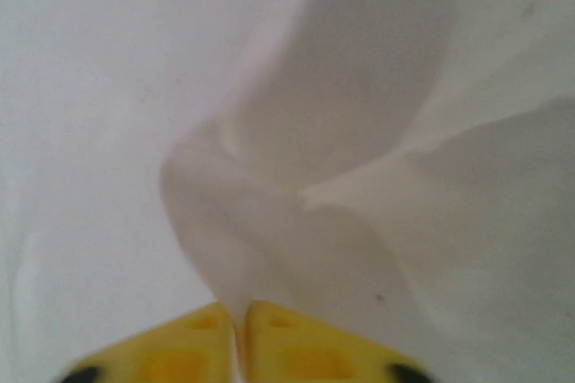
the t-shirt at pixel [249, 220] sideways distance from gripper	0.002 meters to the right
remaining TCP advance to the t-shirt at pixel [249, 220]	0.044 meters
